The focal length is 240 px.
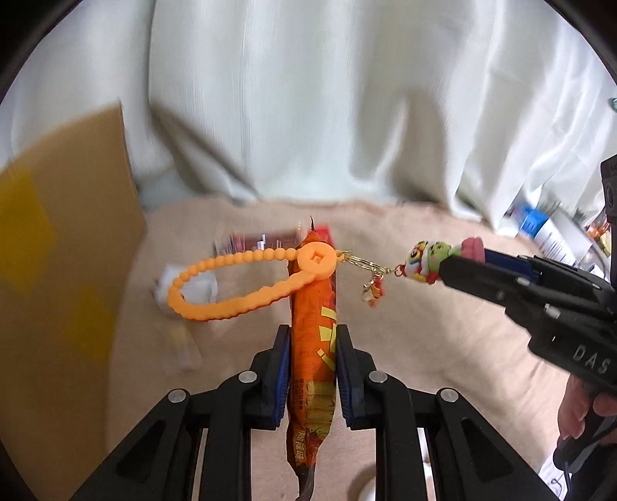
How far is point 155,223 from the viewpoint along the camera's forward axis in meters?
0.266

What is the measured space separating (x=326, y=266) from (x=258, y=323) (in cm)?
11.1

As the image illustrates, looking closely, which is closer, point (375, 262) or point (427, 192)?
point (375, 262)

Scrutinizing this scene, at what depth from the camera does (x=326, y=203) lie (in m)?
0.326

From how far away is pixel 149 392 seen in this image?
0.453 ft

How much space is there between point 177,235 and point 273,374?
245 mm

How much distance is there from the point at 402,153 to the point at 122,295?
39.9cm

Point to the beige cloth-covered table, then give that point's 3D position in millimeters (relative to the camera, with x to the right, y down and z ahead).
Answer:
[444,328], at (139, 67, 211)

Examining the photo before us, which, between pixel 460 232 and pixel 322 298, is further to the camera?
pixel 460 232

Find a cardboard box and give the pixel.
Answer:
[69,270]

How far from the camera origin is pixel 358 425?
61 millimetres

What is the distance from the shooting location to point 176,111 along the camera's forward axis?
19.2 cm

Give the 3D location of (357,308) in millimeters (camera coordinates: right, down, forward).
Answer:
(46, 43, 222)

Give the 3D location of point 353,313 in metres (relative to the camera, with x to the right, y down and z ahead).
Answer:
(0.041, 0.047, 0.218)

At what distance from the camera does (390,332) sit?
0.678 feet

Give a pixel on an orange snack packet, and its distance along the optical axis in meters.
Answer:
[314,328], 0.099 meters

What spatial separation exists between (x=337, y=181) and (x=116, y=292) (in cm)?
31.9

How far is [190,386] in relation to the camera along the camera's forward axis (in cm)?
15.0

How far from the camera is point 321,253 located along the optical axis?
0.119 metres

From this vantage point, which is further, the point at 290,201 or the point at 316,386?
the point at 290,201
